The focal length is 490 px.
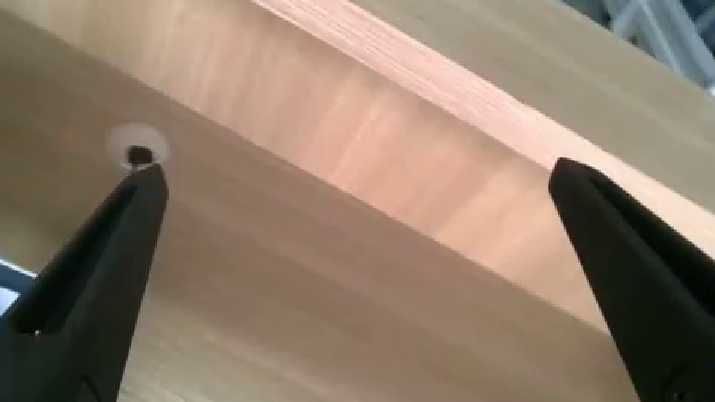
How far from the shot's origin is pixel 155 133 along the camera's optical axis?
1.597ft

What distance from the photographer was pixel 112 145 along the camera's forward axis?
18.03 inches

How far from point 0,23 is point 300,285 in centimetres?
40.4

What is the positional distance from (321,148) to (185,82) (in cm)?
15.6

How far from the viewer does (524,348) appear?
21.51 inches

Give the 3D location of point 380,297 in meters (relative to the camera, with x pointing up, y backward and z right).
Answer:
(-0.096, -0.496, 0.022)

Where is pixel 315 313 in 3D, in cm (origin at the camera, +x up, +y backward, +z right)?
(-10.4, -45.1, -3.9)

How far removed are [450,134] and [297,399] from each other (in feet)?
0.88

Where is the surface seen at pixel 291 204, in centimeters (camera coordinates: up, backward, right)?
(-0.3, -51.4, -6.9)

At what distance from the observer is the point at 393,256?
0.53 metres

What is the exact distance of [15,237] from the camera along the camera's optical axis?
37.0 centimetres

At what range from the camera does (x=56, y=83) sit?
0.47 metres

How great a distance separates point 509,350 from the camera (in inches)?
21.07

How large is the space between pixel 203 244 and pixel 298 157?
14.4 cm

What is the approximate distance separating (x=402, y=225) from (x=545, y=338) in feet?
0.67

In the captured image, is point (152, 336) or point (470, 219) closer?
point (152, 336)

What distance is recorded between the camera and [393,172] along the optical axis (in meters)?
0.51

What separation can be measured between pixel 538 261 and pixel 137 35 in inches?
18.83

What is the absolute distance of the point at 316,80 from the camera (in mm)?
454

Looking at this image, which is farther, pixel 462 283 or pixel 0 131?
pixel 462 283

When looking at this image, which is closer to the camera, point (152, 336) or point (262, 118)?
point (152, 336)
